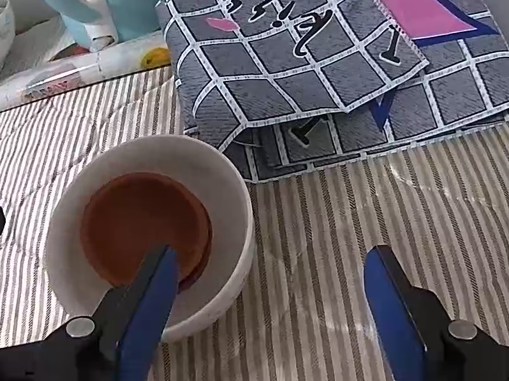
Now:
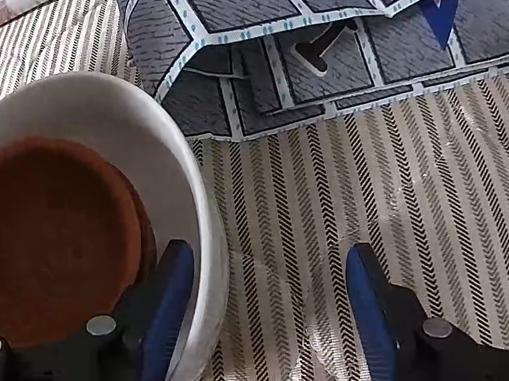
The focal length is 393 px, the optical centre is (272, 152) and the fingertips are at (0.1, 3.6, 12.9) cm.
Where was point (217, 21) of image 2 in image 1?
[252, 115]
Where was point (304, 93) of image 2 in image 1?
[295, 156]
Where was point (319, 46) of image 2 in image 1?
[304, 130]
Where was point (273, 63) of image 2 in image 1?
[278, 139]
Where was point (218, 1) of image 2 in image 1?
[251, 103]
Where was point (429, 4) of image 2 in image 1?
[373, 103]
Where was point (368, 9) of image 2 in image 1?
[334, 109]
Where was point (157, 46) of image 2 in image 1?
[219, 125]
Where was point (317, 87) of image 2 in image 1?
[302, 153]
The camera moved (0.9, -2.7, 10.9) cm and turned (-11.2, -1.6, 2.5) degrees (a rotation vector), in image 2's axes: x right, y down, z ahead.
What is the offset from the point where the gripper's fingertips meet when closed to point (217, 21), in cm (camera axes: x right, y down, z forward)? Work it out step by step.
In image 1: (252, 115)
Lens distortion: small
Without the rotation = (252, 115) rotated by (11.2, 1.6, -2.5) degrees = (259, 36)
Shift in x = 259 − 217 = 42 px
Pixels from centre = 259 − 272 = -13 px
Depth = (focal length × move right − pixels from centre × move ahead) / shift = (393 × 0.9 − (-13) × 10.9) / 42 = (353.7 − (-141.7)) / 42 = 495.4 / 42 = 11.8 cm
Right of the camera ≈ -1.7 cm
Down from the camera ≈ -4.1 cm
Offset = (right, down, depth) − fingertips = (-1.7, -4.1, 11.8) − (0.1, 3.6, 12.9) = (-1.8, -7.7, -1.1) cm
Between the fingers? no
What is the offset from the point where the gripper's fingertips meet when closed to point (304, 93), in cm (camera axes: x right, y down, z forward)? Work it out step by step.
In image 1: (295, 156)
Lens distortion: too large to triangulate
Estimated depth ≈ 15.5 cm
Right of the camera = (x − centre x) × depth / focal length = (304 − 272) × 15.5 / 393 = 1.3 cm
Down from the camera = (y − centre y) × depth / focal length = (93 − 152) × 15.5 / 393 = -2.3 cm
Offset = (right, down, depth) − fingertips = (1.3, -2.3, 15.5) − (0.1, 3.6, 12.9) = (1.2, -5.9, 2.6) cm
Between the fingers? no
